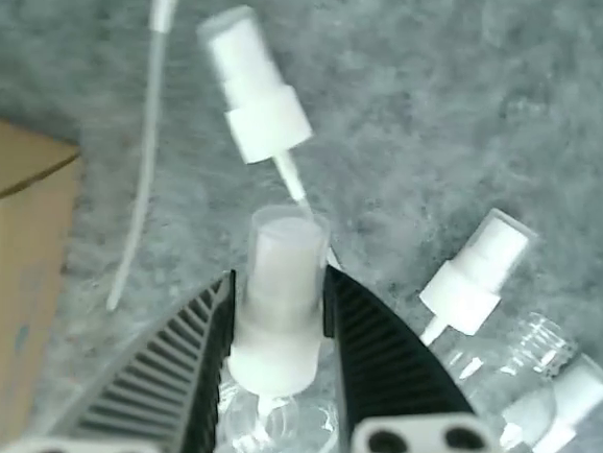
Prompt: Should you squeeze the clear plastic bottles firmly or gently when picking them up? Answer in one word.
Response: Gently

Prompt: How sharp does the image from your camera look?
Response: The image is rather soft, with noticeable blur in places.

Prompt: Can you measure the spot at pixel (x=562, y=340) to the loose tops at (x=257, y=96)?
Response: The spot at pixel (x=562, y=340) and the loose tops at (x=257, y=96) are 15.0 cm apart.

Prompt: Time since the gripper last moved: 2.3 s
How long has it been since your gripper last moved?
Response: It has been 2.3 seconds since my gripper last moved.

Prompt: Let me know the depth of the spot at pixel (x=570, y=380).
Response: In camera coordinates, the spot at pixel (x=570, y=380) has a depth of 18.9 cm.

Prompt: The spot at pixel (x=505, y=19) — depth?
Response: The estimated depth of the spot at pixel (x=505, y=19) from the camera is 13.3 cm.

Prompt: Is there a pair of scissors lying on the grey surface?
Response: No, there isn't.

